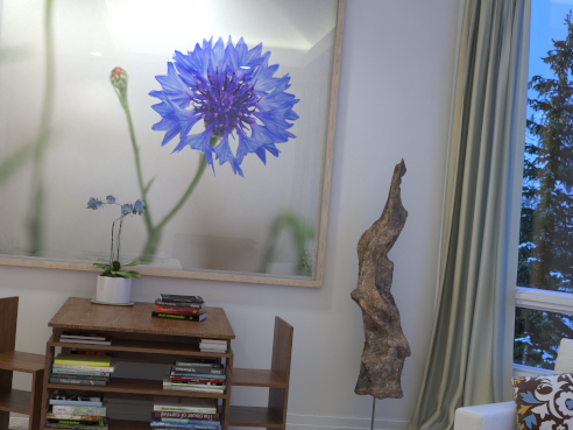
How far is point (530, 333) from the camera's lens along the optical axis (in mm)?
4865

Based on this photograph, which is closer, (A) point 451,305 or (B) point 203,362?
(B) point 203,362

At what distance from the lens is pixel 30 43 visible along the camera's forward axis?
486 cm

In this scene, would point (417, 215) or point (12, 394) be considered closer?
point (12, 394)

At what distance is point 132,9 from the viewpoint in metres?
4.91

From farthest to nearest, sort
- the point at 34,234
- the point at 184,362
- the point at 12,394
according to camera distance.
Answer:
the point at 34,234
the point at 12,394
the point at 184,362

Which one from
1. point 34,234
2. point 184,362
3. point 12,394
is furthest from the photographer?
point 34,234

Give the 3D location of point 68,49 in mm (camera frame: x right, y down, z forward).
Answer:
(-1043, -790, 4883)

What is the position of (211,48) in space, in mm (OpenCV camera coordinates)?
(-364, -805, 4965)

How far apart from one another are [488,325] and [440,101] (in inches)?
43.9

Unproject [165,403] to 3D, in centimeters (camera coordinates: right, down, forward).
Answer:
(-49, 76, 416)

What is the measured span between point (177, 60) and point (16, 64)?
0.76 meters

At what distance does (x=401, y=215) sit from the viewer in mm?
4884

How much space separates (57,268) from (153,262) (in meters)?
0.46

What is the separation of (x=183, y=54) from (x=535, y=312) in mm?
2064

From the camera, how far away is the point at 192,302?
445 cm

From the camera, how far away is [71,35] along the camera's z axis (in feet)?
16.0

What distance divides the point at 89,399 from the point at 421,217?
193 cm

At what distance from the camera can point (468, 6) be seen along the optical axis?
5.03 m

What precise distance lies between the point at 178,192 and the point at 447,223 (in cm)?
132

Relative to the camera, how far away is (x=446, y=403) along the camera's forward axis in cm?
501

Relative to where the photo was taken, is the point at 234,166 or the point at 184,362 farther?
the point at 234,166

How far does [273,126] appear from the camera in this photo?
5012 mm
